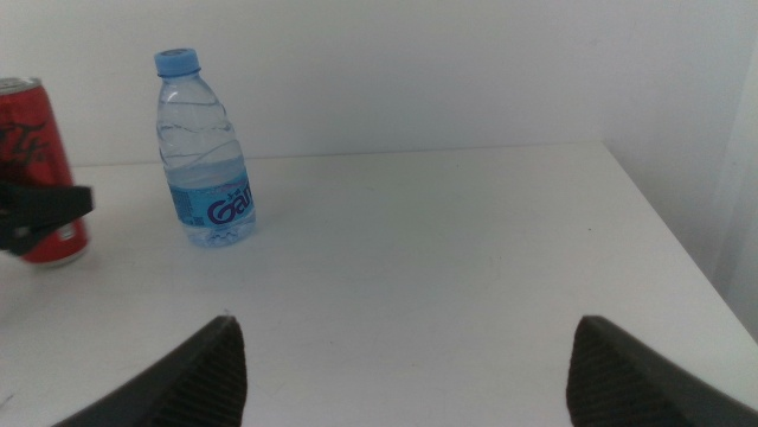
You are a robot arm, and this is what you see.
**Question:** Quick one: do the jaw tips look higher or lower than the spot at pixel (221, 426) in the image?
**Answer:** higher

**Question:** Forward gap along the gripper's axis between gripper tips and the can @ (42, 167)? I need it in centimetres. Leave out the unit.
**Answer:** 31.1

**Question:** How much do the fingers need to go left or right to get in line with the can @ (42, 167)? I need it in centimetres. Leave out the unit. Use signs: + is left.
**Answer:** 27.5

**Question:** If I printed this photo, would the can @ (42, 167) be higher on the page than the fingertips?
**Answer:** yes

